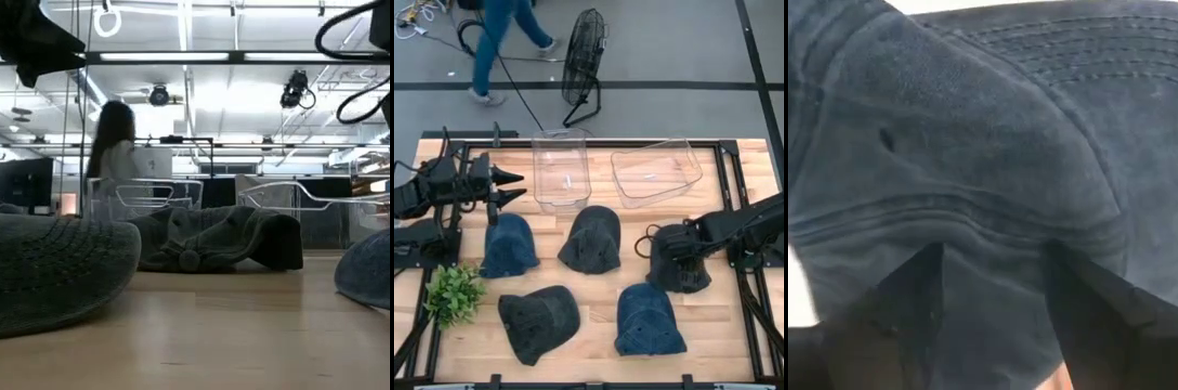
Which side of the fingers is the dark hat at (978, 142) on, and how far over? 0.6 cm to the left
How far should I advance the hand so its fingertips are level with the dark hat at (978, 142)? 0.9 cm
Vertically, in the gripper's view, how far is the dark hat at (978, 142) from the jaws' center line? 3.4 cm up
